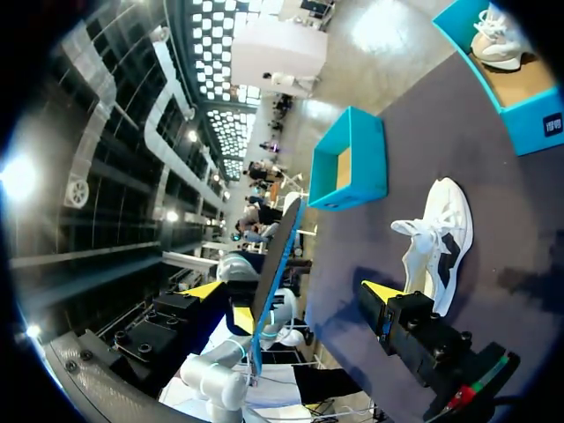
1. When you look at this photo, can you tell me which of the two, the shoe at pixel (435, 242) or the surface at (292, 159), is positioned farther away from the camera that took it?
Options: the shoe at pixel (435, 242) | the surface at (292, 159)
the surface at (292, 159)
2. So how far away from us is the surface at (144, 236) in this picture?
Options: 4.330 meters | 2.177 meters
4.330 meters
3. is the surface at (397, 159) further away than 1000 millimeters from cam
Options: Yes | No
No
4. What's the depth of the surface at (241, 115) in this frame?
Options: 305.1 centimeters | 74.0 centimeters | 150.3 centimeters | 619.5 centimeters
619.5 centimeters
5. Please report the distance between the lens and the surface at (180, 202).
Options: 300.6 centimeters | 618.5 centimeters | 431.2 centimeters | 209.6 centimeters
618.5 centimeters
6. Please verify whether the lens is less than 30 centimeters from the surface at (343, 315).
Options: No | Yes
No
